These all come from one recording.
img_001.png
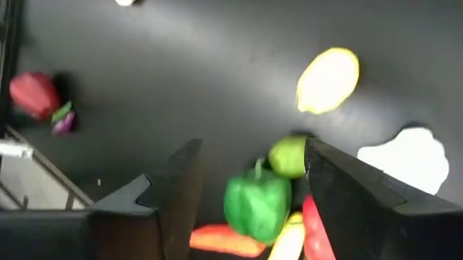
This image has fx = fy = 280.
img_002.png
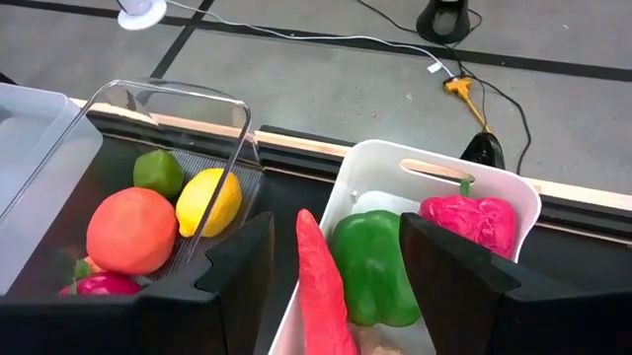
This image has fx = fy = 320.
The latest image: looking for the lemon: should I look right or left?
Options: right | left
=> left
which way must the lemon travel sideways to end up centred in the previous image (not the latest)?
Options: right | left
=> left
